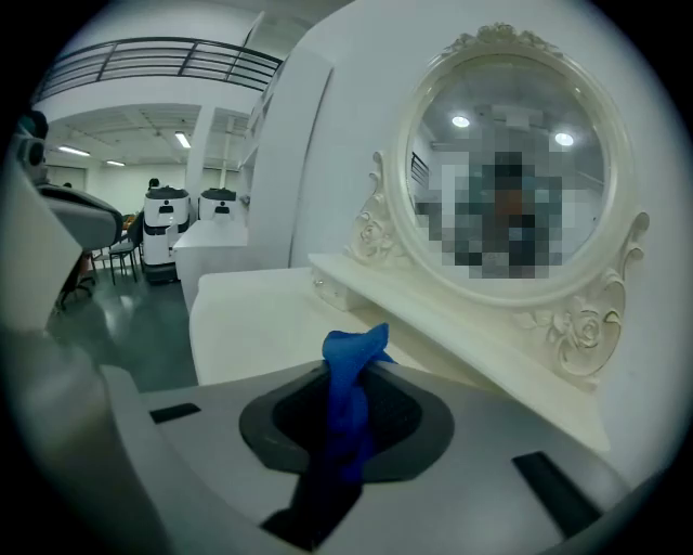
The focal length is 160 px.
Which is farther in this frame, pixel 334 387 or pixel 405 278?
pixel 405 278

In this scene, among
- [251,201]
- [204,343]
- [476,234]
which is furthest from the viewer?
[251,201]

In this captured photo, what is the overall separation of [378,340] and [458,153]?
403mm

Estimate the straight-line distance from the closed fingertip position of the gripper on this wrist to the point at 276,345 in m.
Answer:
0.202

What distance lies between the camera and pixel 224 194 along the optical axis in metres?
1.531

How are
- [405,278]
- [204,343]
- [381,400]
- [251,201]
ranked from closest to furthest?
[381,400], [204,343], [405,278], [251,201]

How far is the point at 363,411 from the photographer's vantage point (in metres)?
0.085

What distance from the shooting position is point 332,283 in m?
0.386

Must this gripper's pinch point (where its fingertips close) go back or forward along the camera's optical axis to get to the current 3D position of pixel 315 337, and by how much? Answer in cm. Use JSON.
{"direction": "forward", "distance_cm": 19.1}

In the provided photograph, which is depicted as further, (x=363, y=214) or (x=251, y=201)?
(x=251, y=201)

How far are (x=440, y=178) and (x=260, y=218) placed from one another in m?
0.767

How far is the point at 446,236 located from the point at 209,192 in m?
2.291

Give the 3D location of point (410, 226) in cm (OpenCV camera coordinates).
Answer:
(13.8, -11.2, 33.3)

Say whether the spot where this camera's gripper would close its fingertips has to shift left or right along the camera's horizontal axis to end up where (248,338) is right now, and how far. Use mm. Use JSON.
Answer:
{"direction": "left", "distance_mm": 167}

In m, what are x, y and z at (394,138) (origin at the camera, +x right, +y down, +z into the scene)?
(0.116, -0.340, 0.321)

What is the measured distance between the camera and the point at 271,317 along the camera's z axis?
0.324m

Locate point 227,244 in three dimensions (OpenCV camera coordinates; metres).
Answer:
(-0.613, -0.170, 0.724)

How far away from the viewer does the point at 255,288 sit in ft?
1.341

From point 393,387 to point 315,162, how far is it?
85.7 cm

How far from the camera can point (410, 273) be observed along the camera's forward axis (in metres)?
0.359

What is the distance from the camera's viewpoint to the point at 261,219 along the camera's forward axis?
73.2cm

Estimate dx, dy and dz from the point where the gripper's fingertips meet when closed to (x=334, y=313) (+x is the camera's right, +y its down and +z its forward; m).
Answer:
(-0.024, 0.033, 0.273)

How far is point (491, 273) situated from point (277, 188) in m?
0.878

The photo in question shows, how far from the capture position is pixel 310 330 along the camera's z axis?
1.032 feet

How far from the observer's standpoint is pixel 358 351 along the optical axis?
0.319ft

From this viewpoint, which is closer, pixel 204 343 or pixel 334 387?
pixel 334 387

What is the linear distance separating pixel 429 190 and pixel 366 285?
0.833 feet
